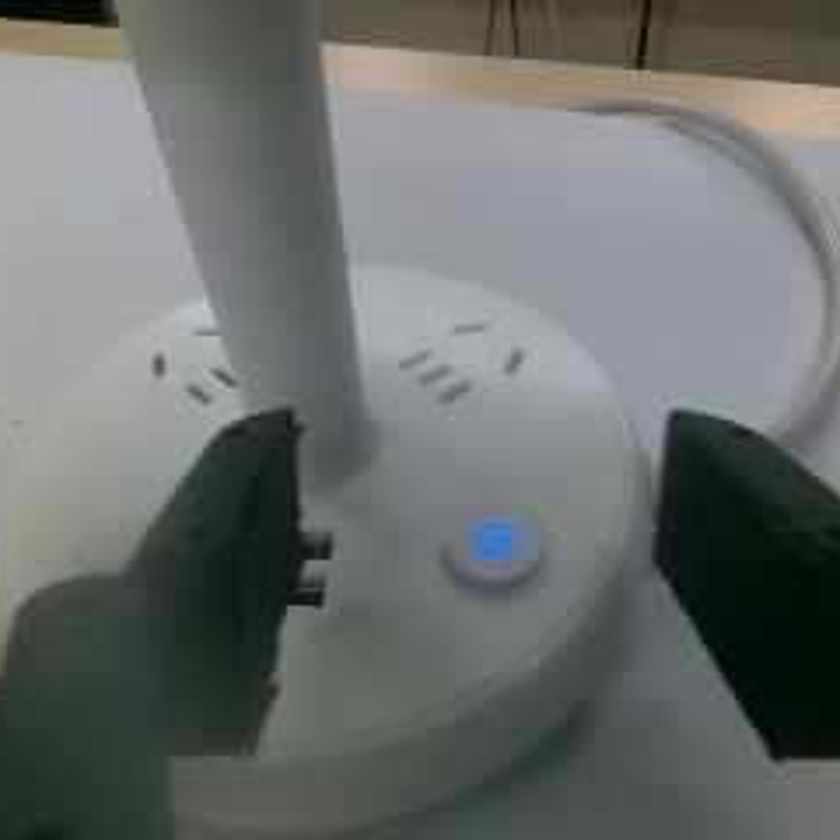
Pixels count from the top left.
To fit around the round button near (498, 533), the fingers should spread 0.015 metres.
The round button near (498, 533) is at a depth of 0.119 metres.
